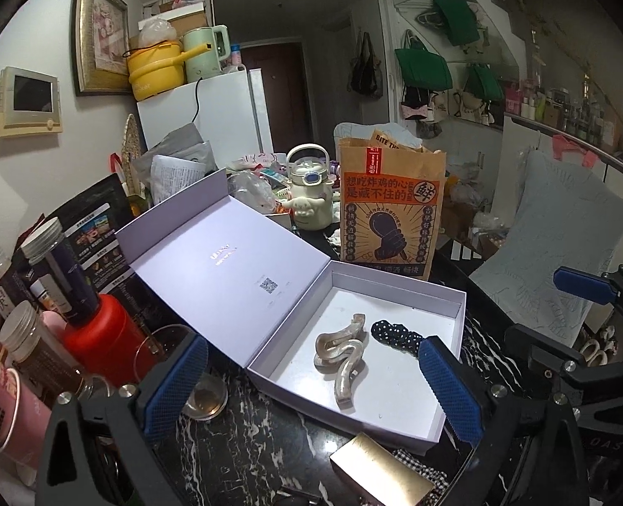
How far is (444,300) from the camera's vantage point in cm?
31.9

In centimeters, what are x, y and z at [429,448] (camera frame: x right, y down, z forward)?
(10.9, 17.8, 16.8)

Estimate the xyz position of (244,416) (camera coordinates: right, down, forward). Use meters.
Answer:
(-0.077, 0.188, 0.248)

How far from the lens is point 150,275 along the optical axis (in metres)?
0.281

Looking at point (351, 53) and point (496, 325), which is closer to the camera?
point (496, 325)

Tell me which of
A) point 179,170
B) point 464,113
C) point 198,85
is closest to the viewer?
point 179,170

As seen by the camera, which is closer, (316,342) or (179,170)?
(316,342)

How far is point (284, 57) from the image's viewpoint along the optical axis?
2744 mm

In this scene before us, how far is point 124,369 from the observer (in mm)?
211

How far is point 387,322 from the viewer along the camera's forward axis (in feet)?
1.037

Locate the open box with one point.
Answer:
(458, 313)

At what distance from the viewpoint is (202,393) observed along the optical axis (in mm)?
217

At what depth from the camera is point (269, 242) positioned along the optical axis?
0.373 metres

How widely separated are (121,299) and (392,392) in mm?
374

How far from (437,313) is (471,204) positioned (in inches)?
61.47

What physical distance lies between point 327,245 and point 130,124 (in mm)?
552

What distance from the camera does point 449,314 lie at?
0.324 metres

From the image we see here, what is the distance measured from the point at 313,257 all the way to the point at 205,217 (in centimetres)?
17.7
